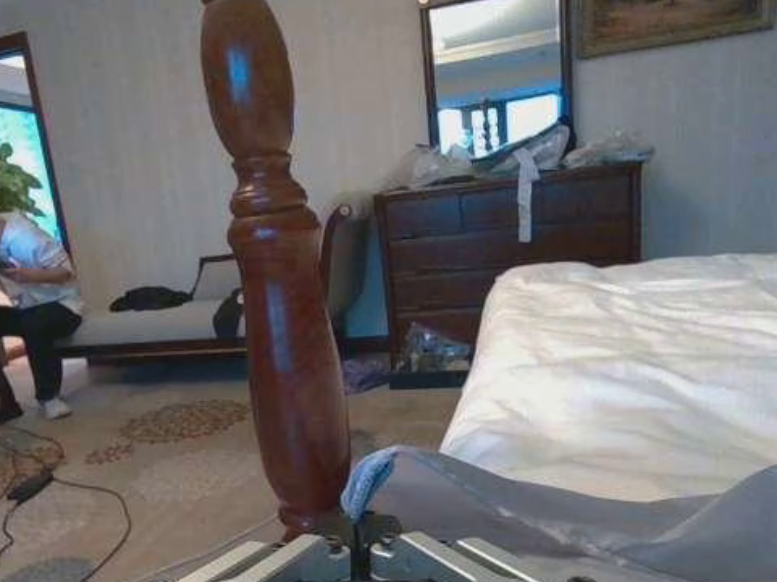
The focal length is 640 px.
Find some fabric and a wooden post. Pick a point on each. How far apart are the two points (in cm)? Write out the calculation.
Fabric: at (661, 379), depth ≈ 62.6 cm
Wooden post: at (273, 230), depth ≈ 58.7 cm
Difference across the image ≈ 40.4 cm
Depth difference = 62.6 − 58.7 = 3.9 cm
Distance = √(difference across the image² + depth difference²) = √(40.4² + 3.9²) = 40.6 cm
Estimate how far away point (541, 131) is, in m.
2.867
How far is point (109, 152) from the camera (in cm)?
390.1
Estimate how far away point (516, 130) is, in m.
3.195
